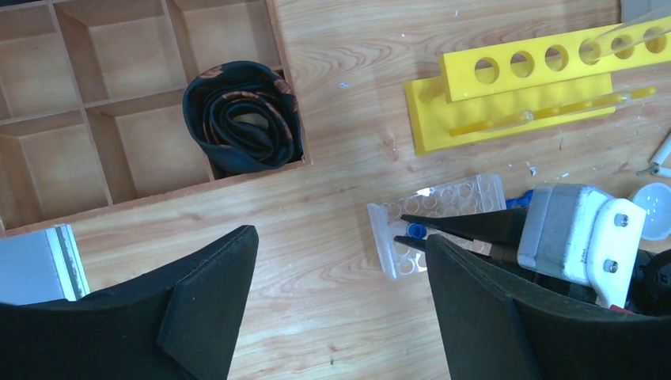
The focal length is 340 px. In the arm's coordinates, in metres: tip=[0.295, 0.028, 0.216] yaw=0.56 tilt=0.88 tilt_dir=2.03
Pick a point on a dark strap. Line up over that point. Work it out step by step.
Dark strap: at (250, 142)
Spot straight below the gripper: (318, 210)
Offset right in the image ≈ -0.062 m
Offset up in the image ≈ 0.060 m
Image right, in the arm's axes = (cos(yaw), sin(yaw)) = (cos(0.56), sin(0.56)) = (0.847, 0.531)
Image up, in the arm's axes = (-sin(yaw), cos(yaw)) = (-0.531, 0.847)
Move = offset right × image right + offset up × image up = -0.062 × (0.847, 0.531) + 0.060 × (-0.531, 0.847) = (-0.084, 0.018) m
Target = tip + move = (0.295, 0.028) + (-0.084, 0.018) = (0.211, 0.046) m
Distance to move = √((-0.084)² + 0.018²) = 0.086 m
Lined up already (within 0.02 m)? 0.086 ≥ 0.02, so no
